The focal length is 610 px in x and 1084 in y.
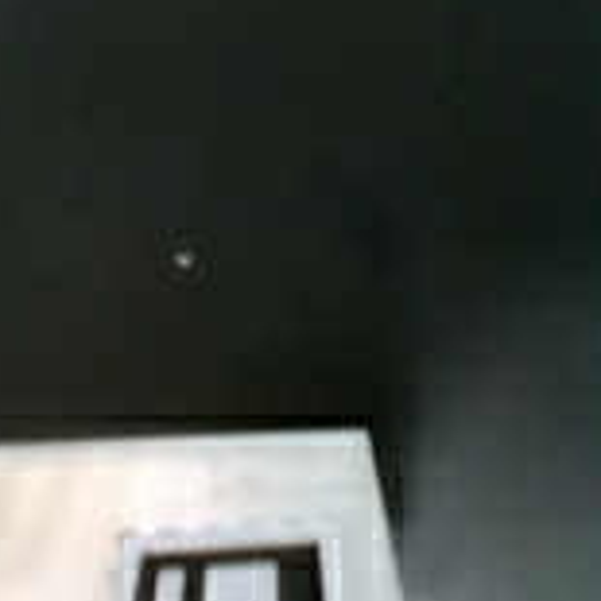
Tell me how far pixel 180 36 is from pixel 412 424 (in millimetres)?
47

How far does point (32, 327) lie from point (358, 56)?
2.08 inches

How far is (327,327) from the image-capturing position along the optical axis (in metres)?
0.09

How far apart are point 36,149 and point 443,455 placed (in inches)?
2.58

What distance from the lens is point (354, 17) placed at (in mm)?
85

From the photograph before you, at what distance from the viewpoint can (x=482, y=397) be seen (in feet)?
0.31

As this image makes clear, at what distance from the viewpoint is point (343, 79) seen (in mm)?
86

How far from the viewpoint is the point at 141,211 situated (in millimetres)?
89

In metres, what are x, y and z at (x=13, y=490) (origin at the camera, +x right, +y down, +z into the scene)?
(-0.039, 0.015, 0.082)

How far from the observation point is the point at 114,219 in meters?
0.09

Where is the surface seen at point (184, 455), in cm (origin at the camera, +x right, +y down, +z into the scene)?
(-1.7, 1.3, 8.8)

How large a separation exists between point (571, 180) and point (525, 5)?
0.051 ft

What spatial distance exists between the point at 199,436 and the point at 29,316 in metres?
0.03

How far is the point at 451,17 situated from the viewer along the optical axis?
0.280ft

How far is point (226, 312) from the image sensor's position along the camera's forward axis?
0.09 m

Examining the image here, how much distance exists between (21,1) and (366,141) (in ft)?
0.16

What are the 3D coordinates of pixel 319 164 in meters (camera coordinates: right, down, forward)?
(0.003, -0.011, 0.088)

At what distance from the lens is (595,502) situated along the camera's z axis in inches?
3.80
